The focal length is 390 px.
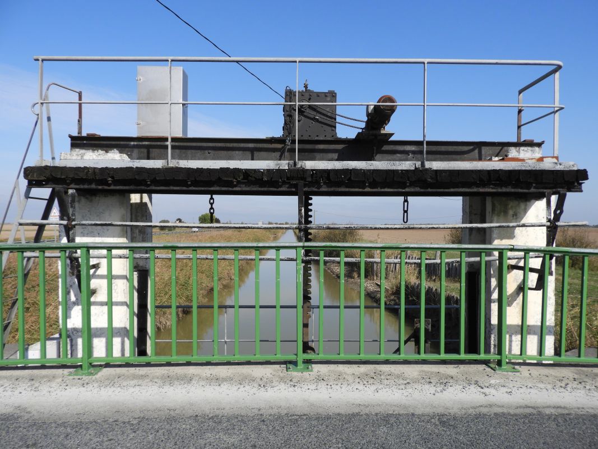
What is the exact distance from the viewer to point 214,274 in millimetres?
3521

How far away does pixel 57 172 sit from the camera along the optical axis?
5145mm

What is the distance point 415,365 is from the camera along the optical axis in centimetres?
379

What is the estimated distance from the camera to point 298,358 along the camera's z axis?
361cm

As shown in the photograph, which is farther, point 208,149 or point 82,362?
point 208,149

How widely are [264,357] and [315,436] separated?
1133mm

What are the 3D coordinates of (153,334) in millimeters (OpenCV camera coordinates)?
(-1321, 994, 3549)

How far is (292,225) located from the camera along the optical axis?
5.13 m

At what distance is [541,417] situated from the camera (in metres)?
2.83

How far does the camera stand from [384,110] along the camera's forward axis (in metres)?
5.74

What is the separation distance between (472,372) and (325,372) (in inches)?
53.4

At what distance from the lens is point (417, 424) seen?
2.69m

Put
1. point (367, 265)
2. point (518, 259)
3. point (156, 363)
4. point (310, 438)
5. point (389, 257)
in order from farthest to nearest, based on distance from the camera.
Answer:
point (367, 265) > point (389, 257) > point (518, 259) > point (156, 363) > point (310, 438)

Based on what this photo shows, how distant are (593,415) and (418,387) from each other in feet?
4.03

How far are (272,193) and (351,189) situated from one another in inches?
47.5

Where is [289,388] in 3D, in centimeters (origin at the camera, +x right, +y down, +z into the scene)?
(-8, 135, 322)

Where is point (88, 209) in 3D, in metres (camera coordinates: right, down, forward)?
(-3.05, -0.22, 5.67)

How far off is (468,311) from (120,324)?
19.1 ft

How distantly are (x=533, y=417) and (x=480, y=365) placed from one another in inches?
40.1

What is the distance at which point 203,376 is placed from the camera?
345 centimetres

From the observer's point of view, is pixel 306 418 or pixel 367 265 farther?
pixel 367 265

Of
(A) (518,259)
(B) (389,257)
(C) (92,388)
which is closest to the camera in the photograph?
(C) (92,388)

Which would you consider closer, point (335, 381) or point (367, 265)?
point (335, 381)
